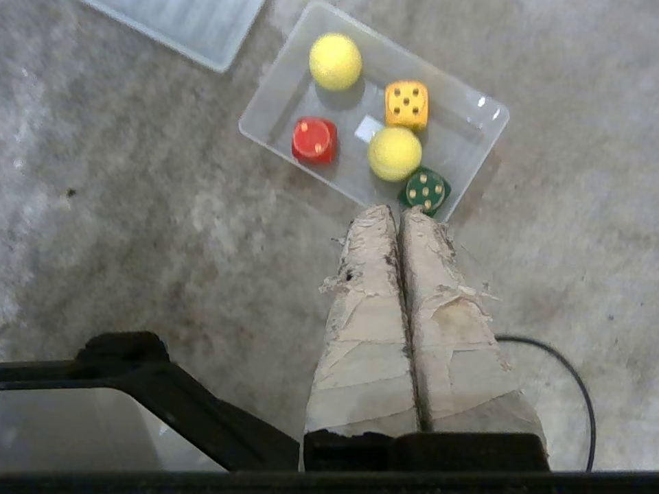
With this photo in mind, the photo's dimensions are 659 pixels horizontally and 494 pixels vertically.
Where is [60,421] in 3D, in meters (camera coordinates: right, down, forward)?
(-0.212, 0.138, 0.359)

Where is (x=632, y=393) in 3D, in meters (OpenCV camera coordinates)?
(0.383, 0.186, 0.531)

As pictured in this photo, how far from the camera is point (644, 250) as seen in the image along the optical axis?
1.736 ft

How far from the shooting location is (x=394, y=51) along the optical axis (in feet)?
1.64

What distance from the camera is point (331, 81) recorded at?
534 mm

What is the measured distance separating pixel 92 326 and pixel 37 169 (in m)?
0.23

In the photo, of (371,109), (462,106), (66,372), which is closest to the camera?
(66,372)

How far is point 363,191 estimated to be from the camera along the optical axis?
57.4 cm

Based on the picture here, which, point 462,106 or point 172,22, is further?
point 172,22

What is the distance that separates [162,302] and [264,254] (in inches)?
6.12

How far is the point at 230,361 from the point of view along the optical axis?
1.968 feet

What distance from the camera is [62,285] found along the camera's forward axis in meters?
0.63

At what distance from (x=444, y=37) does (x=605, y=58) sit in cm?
20.4

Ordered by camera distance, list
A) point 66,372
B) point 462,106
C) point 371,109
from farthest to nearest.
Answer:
1. point 371,109
2. point 462,106
3. point 66,372

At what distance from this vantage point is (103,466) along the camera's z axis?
35.8 cm

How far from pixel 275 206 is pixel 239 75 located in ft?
0.59

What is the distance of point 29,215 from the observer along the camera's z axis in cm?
63.8

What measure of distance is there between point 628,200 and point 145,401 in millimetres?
578

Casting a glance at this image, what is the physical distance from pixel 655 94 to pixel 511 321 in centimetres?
33.8

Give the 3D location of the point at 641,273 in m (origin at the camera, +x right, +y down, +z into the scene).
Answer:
(0.393, 0.033, 0.530)

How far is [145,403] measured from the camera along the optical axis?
0.36 m
